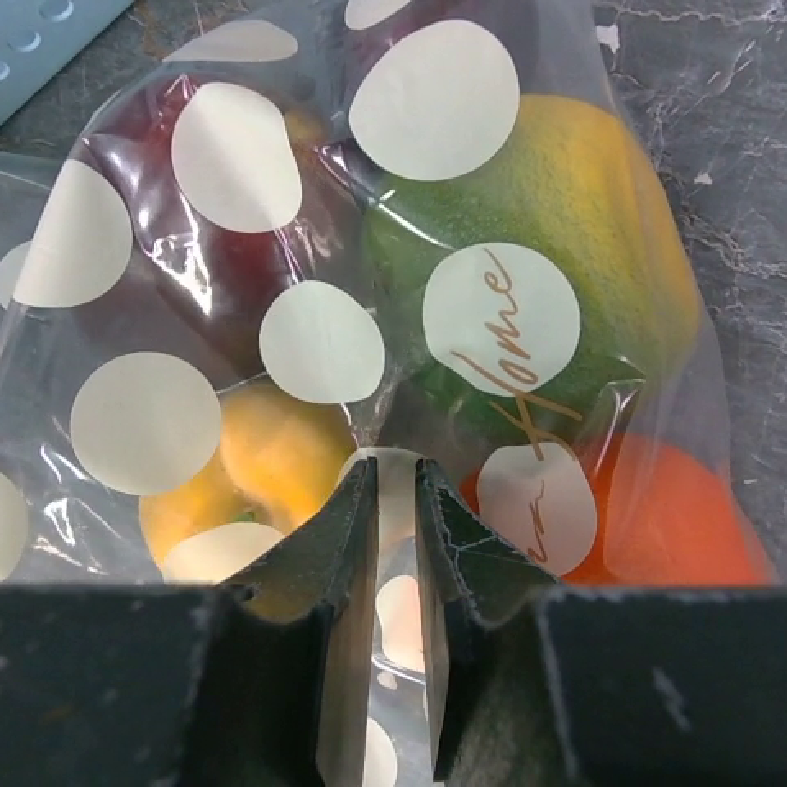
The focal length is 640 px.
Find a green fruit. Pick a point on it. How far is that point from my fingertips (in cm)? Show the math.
Where the fingertips would meet: pixel (395, 468), depth ~ 14.9 cm
Green fruit: pixel (573, 192), depth ~ 11.6 cm
Ahead = object depth - fingertip depth = 11.6 - 14.9 = -3.3 cm
Right of the fingertips ~ 3.3 cm
Down from the fingertips ~ -5.4 cm
Straight-line distance = sqrt(ahead**2 + right**2 + down**2) = sqrt((-3.3)**2 + 3.3**2 + (-5.4)**2) = 7.1 cm
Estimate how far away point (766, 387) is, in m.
0.169
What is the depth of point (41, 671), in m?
0.032
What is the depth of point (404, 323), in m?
0.129
